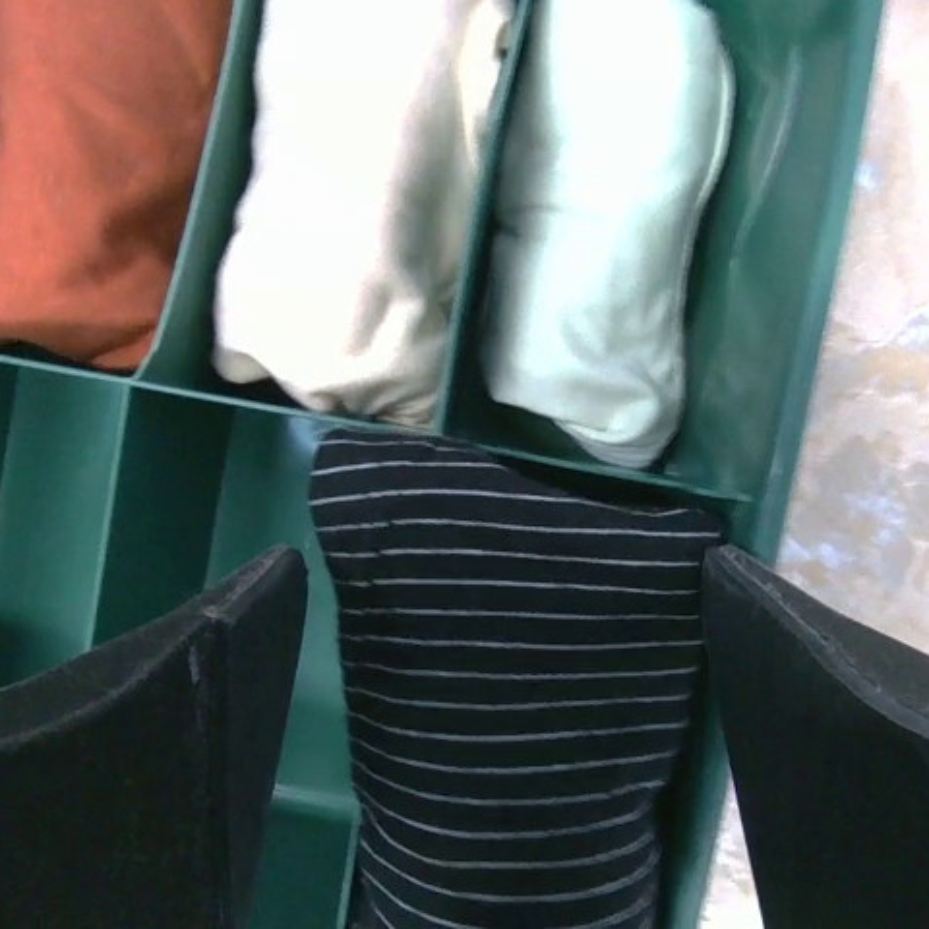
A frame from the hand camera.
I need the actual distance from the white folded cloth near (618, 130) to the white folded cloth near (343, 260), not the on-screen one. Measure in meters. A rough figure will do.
0.07
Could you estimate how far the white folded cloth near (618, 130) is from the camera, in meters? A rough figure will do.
0.18
